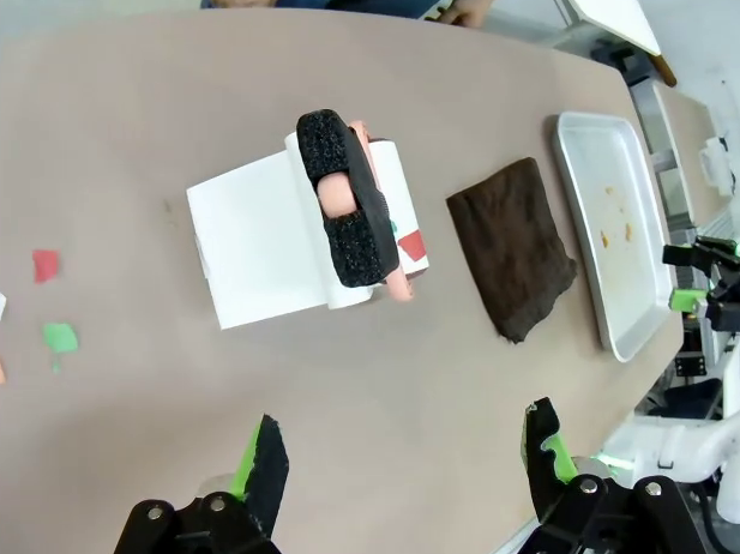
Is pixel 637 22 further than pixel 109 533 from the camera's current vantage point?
Yes

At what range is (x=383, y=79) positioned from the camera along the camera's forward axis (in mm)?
395

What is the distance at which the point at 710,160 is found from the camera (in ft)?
6.068

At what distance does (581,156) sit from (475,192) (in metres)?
0.272

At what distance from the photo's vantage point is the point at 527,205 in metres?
0.479

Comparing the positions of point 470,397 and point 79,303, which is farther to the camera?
point 470,397

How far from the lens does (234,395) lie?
11.49 inches

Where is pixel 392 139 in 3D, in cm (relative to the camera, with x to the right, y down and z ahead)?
(2.1, -12.8, 39.3)

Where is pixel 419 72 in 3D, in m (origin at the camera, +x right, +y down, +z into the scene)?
(0.052, -0.215, 0.423)

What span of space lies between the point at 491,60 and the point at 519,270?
0.273 metres

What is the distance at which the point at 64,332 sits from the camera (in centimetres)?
23.3

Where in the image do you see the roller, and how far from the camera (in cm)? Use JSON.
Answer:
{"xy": [343, 203], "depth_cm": 18.4}

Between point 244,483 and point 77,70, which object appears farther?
point 77,70

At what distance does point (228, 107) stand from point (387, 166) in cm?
13.3

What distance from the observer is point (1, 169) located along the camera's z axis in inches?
8.40

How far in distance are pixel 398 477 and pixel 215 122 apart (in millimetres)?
332

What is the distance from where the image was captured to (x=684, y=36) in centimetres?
240.8

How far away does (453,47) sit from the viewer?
0.460 meters
